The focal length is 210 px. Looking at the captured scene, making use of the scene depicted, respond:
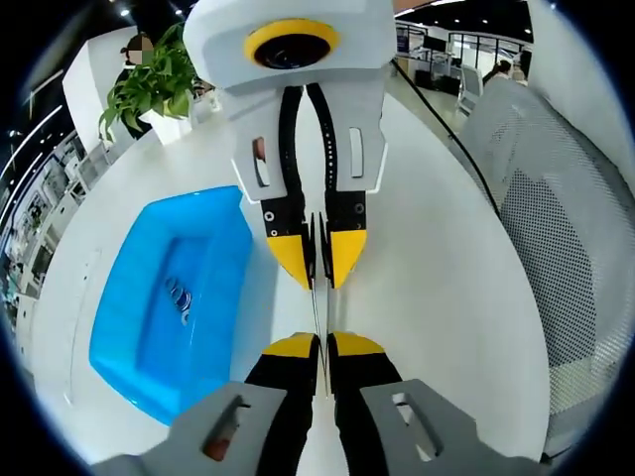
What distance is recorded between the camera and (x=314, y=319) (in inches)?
5.22

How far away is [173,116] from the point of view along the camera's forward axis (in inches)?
13.73

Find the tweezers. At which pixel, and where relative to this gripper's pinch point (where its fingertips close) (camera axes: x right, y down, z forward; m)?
(317,302), offset (-0.006, -0.014, 0.025)

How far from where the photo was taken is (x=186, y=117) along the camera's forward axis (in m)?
0.372

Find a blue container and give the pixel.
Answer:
(213, 233)

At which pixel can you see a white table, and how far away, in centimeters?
[437,298], 13.1 centimeters

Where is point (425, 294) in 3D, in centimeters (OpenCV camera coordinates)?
(7.5, 4.0, 13.5)

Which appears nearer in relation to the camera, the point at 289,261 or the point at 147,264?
the point at 289,261

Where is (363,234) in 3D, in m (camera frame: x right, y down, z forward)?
(0.023, -0.002, 0.115)

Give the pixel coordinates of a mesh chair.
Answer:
(566, 249)

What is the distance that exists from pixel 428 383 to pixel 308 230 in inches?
4.91

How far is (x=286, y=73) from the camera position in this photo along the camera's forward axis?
0.069 meters

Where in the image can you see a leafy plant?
(150,83)

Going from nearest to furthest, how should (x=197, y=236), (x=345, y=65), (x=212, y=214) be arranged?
1. (x=345, y=65)
2. (x=212, y=214)
3. (x=197, y=236)

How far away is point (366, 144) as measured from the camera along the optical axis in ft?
0.315

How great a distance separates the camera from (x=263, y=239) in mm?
181

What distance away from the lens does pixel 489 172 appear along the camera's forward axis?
0.206 metres

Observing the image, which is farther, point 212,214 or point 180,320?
point 212,214

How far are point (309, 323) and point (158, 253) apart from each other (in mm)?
168

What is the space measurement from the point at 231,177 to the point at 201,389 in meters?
0.247

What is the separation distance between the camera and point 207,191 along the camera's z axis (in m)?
0.150

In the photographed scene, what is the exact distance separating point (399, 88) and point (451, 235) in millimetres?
4904
